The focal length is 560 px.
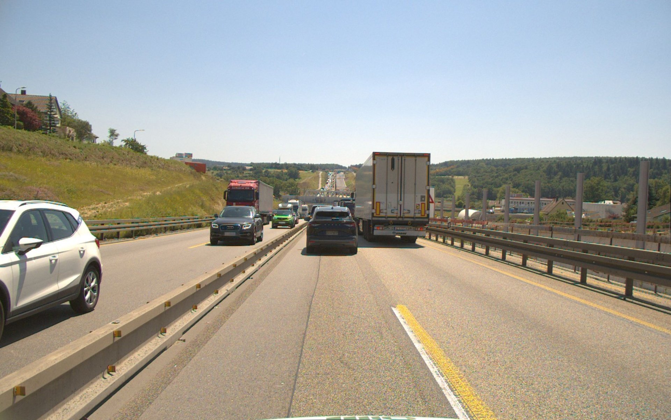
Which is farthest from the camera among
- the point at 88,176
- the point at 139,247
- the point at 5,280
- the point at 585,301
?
the point at 88,176

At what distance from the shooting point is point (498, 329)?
7371 mm

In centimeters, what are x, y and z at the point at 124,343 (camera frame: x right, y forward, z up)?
(-182, 474, -109)

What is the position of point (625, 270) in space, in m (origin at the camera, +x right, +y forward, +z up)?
(5.43, 10.77, -1.16)

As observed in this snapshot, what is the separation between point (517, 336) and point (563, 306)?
111 inches

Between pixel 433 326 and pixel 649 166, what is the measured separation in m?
15.5

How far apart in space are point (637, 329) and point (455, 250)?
14502 millimetres

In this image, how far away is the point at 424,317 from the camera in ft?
26.8

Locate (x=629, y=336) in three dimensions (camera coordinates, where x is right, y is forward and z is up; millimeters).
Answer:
(3660, 7155, -1568)

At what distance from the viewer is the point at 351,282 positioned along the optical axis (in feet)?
38.9

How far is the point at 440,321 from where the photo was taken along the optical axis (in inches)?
308

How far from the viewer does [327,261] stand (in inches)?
643

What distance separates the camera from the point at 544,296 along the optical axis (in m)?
10.4

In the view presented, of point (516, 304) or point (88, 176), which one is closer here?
point (516, 304)

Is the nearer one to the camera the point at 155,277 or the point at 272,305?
the point at 272,305

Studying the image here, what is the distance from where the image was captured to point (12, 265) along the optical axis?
616 cm

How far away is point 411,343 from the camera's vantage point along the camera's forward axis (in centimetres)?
650

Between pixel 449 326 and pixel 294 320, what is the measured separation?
6.96ft

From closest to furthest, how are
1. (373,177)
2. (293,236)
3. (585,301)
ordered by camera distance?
(585,301)
(373,177)
(293,236)

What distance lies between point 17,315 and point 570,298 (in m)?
8.80

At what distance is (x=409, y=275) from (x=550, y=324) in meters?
5.76

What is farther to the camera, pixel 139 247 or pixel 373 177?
pixel 373 177

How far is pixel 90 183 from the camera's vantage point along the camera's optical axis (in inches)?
2365
